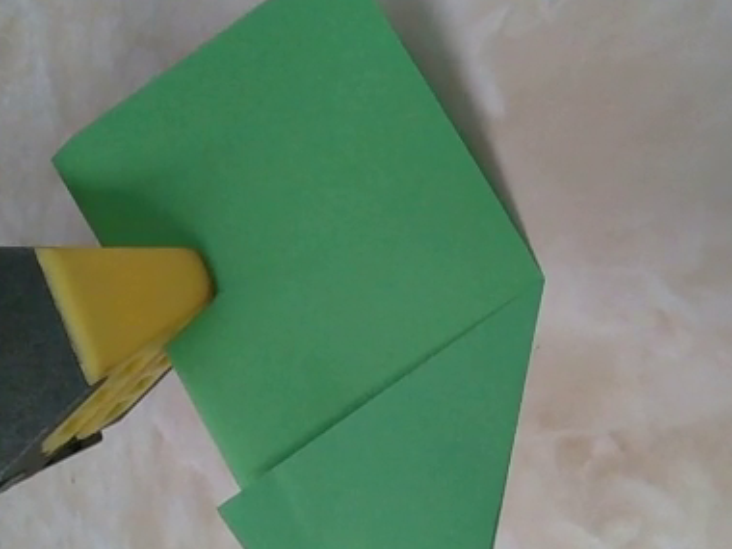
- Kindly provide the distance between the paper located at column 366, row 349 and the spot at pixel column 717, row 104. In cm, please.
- 9.3 centimetres.
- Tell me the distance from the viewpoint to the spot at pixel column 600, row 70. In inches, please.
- 6.2 inches.
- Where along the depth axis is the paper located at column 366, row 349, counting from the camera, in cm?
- 18.4 centimetres.
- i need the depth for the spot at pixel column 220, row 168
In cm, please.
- 20.0 centimetres.
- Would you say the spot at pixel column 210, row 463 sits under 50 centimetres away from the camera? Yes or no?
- Yes.
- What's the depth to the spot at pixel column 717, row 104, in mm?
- 137 millimetres.
